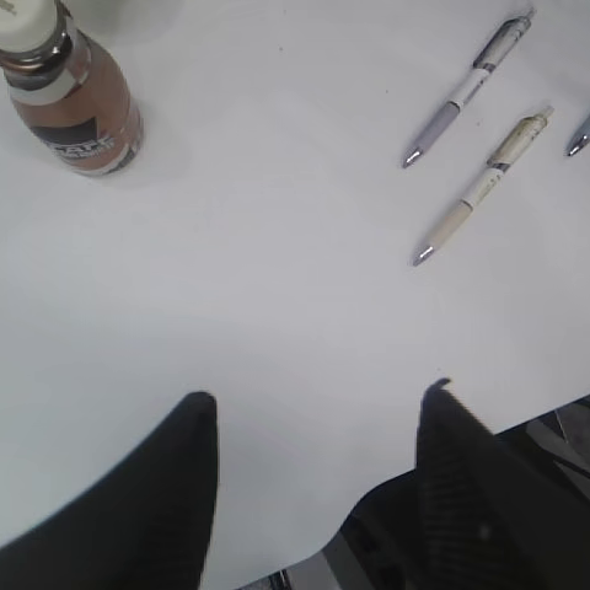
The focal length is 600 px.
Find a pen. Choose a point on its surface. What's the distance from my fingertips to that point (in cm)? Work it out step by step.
Where the fingertips would meet: pixel (319, 434), depth ≈ 12.0 cm
Pen: pixel (530, 128), depth ≈ 41.8 cm
Ahead = object depth - fingertip depth = 41.8 - 12.0 = 29.8 cm
Right of the fingertips ≈ 15.1 cm
Down from the fingertips ≈ -13.3 cm
Total distance = √(ahead² + right² + down²) = √(29.8² + 15.1² + (-13.3)²) = 36.0 cm
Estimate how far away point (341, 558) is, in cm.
78.8
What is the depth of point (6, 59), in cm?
25.4
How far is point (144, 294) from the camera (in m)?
0.388
